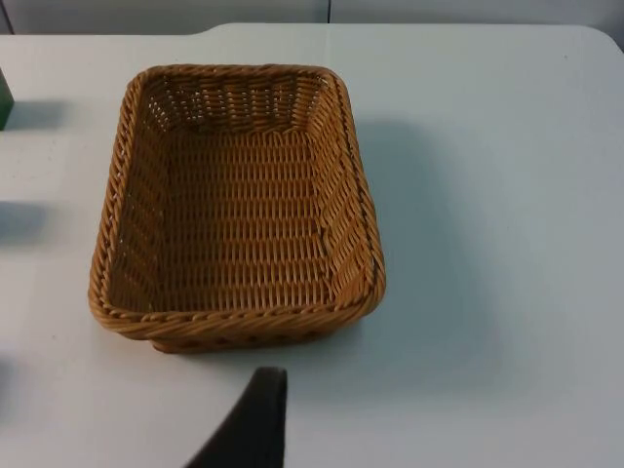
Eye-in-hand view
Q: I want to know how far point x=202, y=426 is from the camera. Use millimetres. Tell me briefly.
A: The camera is separated from point x=202, y=426 by 398 mm.
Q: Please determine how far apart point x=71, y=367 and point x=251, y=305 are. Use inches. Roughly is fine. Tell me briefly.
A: Straight-line distance, point x=71, y=367 to point x=251, y=305: 5 in.
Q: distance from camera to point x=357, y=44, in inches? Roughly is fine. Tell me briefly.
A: Seen from the camera, point x=357, y=44 lies at a depth of 28 in.
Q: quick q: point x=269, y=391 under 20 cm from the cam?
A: Yes.
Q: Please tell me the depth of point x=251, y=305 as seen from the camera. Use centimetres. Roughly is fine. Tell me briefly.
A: Point x=251, y=305 has a depth from the camera of 45 cm.
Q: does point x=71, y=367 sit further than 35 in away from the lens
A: No.
